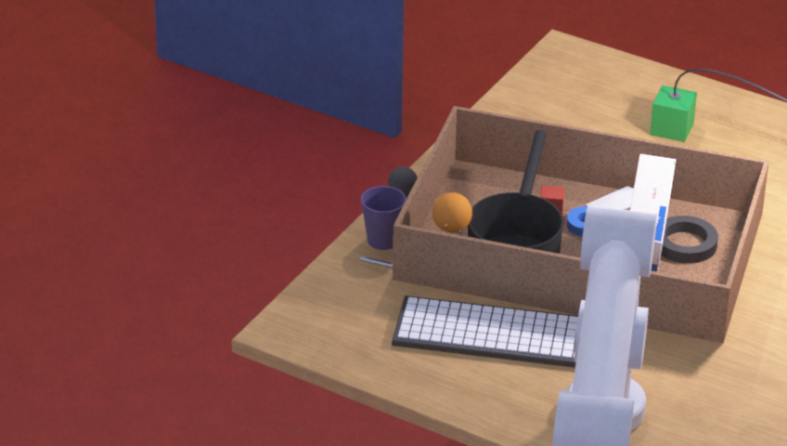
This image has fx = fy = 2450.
point 161,341 depth (from camera) (meters): 5.50
camera-to-ball at 402,179 distance (meters): 4.56
the cup at 381,215 camera depth (meters): 4.40
range to point 690,328 (meters): 4.26
depth reading for the keyboard at 486,331 (meters): 4.25
viewer distance to point 638,345 (meters): 3.96
the ball at 402,179 ↔ point 440,150 distance (meters): 0.09
